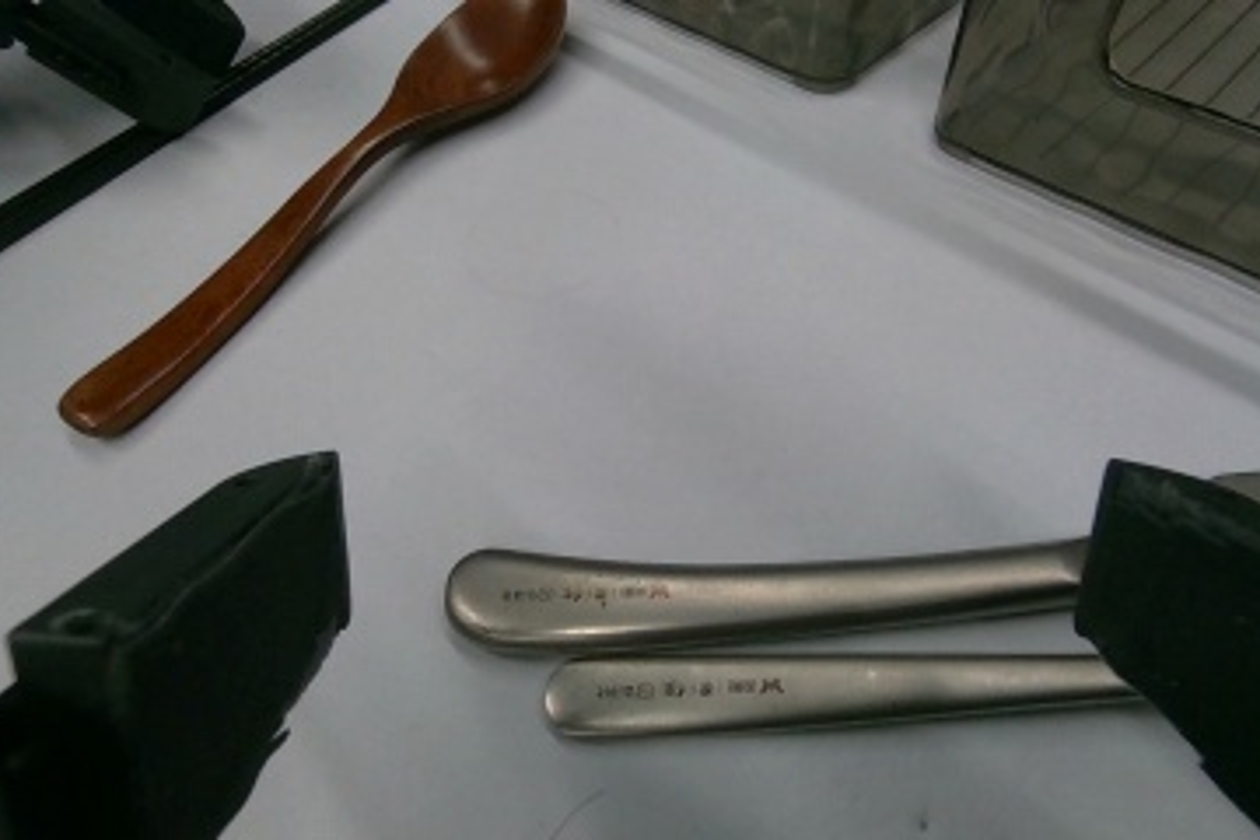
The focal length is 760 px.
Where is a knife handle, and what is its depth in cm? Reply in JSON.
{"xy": [677, 694], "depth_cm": 12.7}
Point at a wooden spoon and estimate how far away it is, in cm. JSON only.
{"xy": [481, 61], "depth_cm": 21.8}
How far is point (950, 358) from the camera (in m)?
0.162
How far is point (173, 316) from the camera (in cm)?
17.9
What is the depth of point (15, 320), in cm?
19.3
